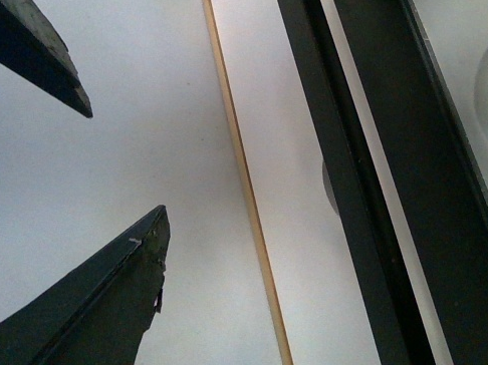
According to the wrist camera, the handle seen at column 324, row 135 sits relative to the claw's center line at 12 millimetres up.
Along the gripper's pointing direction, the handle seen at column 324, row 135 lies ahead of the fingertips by 20 millimetres.
